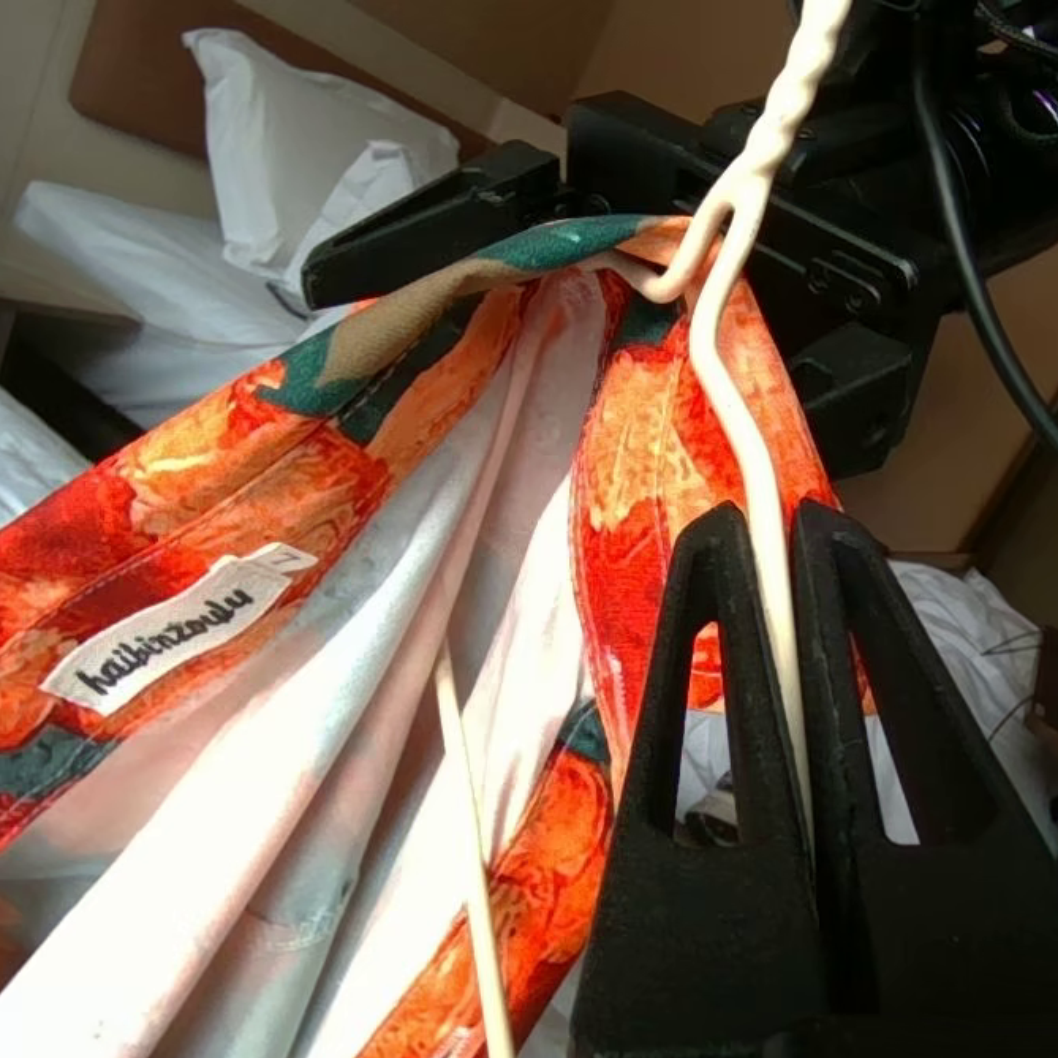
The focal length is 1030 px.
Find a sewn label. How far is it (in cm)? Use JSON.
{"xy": [184, 627], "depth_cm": 18.5}
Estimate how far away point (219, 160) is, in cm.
206.4
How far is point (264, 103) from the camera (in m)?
2.038
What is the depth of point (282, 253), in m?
2.095
